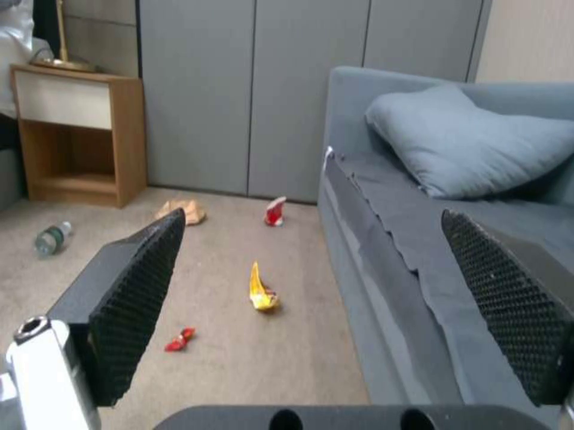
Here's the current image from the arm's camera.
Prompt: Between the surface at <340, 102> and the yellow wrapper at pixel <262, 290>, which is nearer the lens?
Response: the yellow wrapper at pixel <262, 290>

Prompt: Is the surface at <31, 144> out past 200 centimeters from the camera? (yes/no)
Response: no

